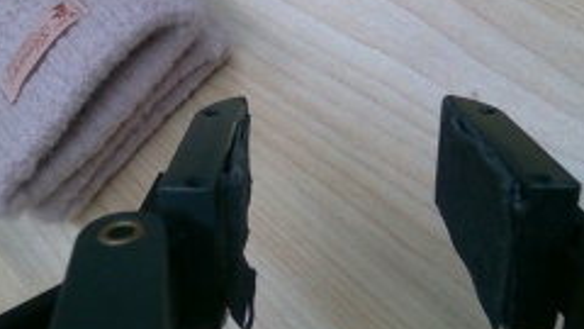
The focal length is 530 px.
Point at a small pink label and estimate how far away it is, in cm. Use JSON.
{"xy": [71, 10], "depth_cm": 14.0}
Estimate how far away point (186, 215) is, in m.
0.072
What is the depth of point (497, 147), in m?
0.079
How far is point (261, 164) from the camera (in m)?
0.159
